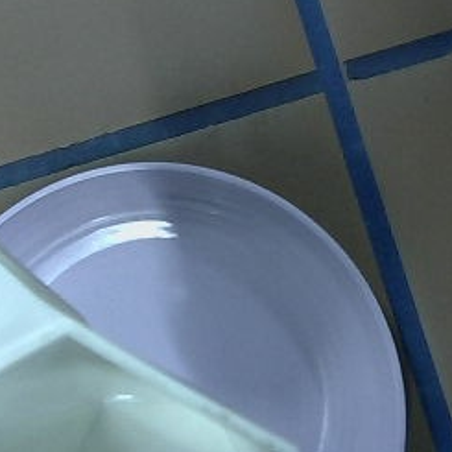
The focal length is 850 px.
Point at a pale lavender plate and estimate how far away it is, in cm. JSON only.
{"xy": [185, 261], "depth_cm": 35.9}
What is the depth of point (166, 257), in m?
0.359
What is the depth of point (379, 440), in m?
0.334
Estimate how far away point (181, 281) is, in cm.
35.9
